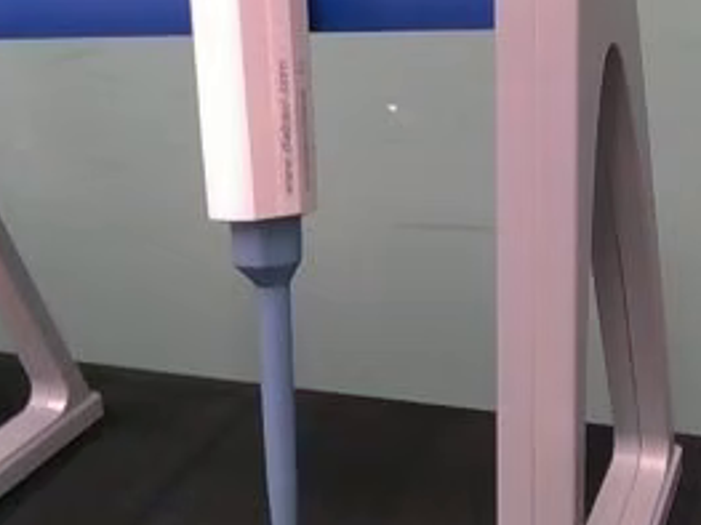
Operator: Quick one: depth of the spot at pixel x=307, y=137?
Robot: 0.27 m
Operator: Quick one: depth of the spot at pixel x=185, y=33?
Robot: 0.30 m
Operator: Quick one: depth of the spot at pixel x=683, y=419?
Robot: 0.72 m
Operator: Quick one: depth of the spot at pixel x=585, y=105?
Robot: 0.25 m
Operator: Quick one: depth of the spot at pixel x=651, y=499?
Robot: 0.38 m
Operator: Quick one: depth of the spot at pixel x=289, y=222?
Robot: 0.27 m
